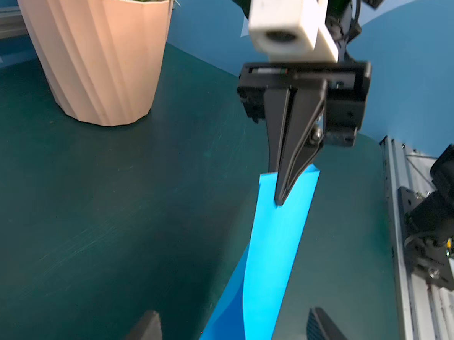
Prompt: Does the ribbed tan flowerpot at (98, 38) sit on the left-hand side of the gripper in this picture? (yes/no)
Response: Yes.

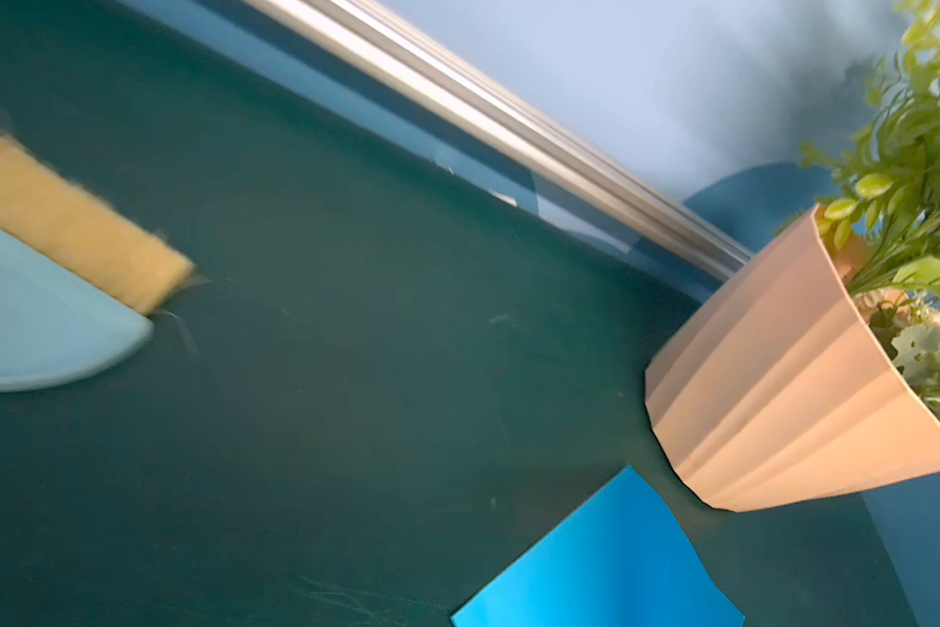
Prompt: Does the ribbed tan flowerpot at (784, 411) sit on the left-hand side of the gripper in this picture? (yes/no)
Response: No.

